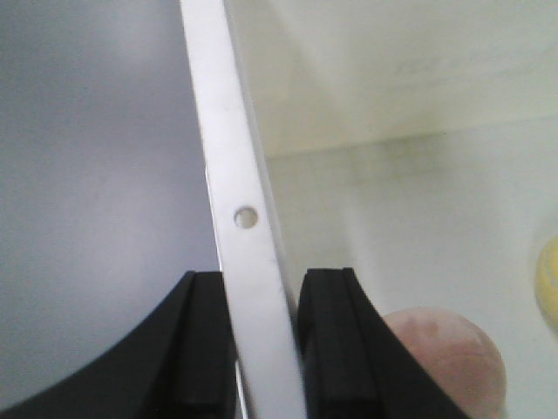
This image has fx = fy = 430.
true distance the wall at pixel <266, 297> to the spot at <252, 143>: 3.9 cm.
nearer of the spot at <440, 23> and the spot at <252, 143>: The spot at <252, 143>.
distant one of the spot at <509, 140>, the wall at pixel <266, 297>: The spot at <509, 140>.
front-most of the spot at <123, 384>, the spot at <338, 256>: The spot at <123, 384>.
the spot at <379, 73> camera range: 27.5 cm.
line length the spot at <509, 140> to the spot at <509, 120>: 2.1 cm.
